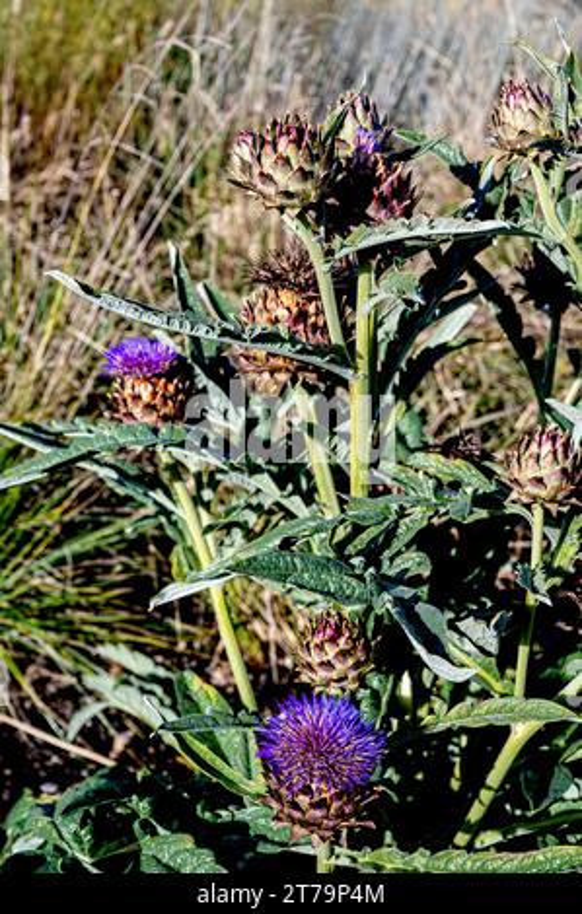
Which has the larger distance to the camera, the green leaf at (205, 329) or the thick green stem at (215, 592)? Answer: the thick green stem
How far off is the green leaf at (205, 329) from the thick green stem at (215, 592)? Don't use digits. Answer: twenty-eight centimetres
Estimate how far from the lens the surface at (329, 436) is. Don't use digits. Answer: one hundred forty centimetres
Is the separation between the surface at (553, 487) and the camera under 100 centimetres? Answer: no
